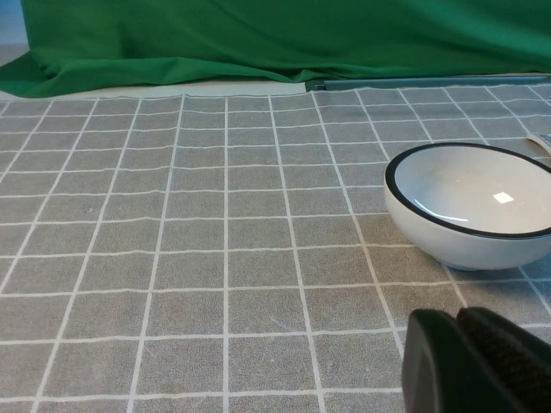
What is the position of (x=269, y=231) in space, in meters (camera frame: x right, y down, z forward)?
(-0.004, 0.018, 0.380)

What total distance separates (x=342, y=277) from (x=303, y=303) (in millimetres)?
35

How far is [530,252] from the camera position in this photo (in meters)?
0.30

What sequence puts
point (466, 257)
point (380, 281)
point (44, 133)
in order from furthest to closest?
point (44, 133)
point (380, 281)
point (466, 257)

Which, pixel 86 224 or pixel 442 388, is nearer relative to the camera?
pixel 442 388

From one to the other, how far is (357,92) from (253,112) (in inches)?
4.93

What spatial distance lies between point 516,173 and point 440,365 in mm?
308

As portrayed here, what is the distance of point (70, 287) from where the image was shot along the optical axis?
32.7cm

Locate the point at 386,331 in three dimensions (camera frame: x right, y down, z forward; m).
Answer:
(0.063, 0.071, 0.304)

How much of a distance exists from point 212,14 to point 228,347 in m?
0.42

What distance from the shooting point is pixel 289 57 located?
24.51 inches

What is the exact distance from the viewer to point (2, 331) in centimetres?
29.5

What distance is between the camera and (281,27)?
60.5cm

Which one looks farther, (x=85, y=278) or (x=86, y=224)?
(x=86, y=224)

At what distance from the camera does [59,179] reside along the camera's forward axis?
435 millimetres

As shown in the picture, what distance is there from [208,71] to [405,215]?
368 mm

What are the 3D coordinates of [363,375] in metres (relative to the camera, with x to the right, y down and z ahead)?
(0.046, 0.089, 0.279)

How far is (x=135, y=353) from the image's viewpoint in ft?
0.94

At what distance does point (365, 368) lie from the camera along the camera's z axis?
282 mm

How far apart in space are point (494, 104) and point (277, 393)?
43.1cm

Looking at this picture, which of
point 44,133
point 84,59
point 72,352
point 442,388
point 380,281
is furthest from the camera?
point 84,59

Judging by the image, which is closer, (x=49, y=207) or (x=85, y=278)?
(x=85, y=278)

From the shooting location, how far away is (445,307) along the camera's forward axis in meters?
0.32
